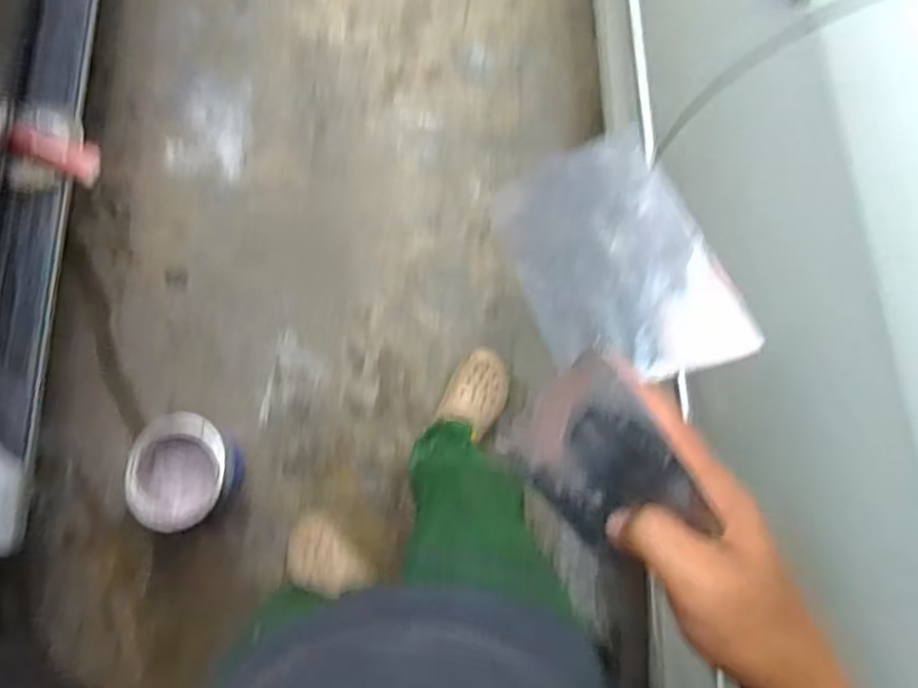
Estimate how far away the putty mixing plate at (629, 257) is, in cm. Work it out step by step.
Endpoints: (551, 154), (673, 376)
Physical size ≈ 13.9 cm
Size in pixels = √((673 − 551)² + (376 − 154)²) = 253 px
Focal length ≈ 700 px
Depth = focal length × physical size / size in pixels = 700 × 13.9 / 253 = 38.5 cm
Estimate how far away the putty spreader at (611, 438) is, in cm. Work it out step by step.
Endpoints: (583, 353), (718, 536)
Physical size ≈ 11.9 cm
Size in pixels = √((718 − 583)² + (536 − 353)²) = 227 px
Depth = focal length × physical size / size in pixels = 700 × 11.9 / 227 = 36.7 cm
